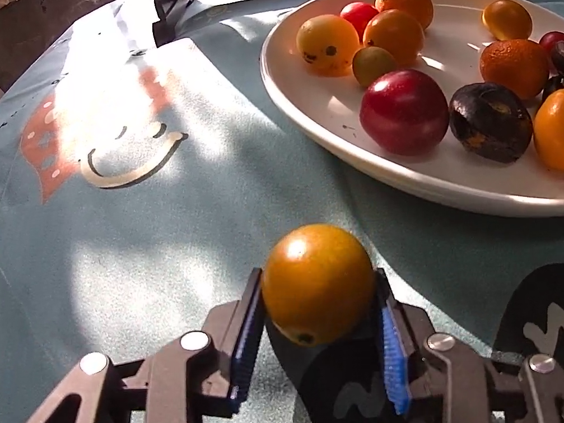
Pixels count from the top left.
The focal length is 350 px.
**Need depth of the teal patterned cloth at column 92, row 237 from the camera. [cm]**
Around 15.3 cm.

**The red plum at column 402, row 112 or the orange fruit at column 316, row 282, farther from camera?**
The red plum.

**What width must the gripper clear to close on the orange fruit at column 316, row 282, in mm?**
Around 36 mm.

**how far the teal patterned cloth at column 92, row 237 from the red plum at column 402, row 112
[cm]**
Around 16.5 cm.

